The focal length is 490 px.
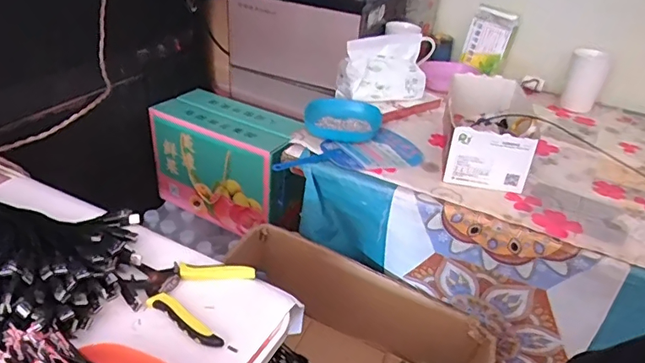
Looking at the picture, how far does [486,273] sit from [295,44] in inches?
23.07

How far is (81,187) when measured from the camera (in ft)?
3.320

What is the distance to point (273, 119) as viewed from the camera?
1052mm

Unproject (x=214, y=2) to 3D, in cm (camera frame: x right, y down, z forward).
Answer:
(-23.9, -39.3, 108.3)

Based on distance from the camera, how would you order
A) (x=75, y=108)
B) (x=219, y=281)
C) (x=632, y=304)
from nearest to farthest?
1. (x=219, y=281)
2. (x=632, y=304)
3. (x=75, y=108)

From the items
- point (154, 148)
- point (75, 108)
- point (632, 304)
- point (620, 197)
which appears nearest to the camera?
point (632, 304)

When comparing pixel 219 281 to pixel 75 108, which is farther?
pixel 75 108

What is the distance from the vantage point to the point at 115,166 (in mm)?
1039

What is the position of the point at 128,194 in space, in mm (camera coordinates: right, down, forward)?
(-423, 29, 1074)

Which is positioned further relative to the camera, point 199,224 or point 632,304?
point 199,224

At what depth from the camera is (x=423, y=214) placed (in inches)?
28.43

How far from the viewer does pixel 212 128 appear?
996 millimetres

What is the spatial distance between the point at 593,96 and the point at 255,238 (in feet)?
2.606

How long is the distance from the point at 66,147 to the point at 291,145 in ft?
1.564

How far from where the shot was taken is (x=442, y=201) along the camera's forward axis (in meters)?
0.712

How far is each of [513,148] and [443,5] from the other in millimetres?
489

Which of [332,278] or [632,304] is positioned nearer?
[632,304]

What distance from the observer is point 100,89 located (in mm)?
874

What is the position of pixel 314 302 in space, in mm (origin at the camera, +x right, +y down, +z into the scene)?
(-14, 219, 887)

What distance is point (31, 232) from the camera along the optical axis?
22.98 inches

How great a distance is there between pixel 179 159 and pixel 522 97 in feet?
2.293

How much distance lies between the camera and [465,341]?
78.1cm

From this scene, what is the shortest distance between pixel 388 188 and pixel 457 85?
0.938 ft
